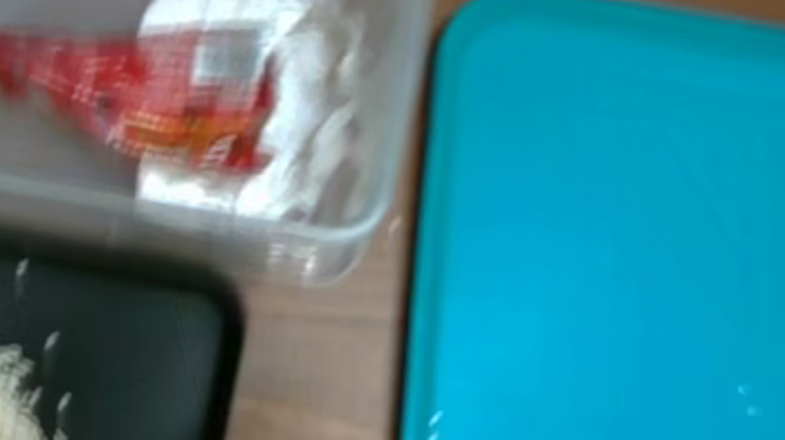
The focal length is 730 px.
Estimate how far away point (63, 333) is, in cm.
33.4
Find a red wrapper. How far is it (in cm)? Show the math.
Position in the image: (169, 95)
Edge pixels: (39, 101), (272, 101)
Size in pixels = 272 - 39 = 233 px
True size ≈ 10.2 cm
Distance = focal length * true size / size in pixels = 730 * 10.2 / 233 = 32.0 cm
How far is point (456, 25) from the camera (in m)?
0.376
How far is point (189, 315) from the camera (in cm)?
34.3
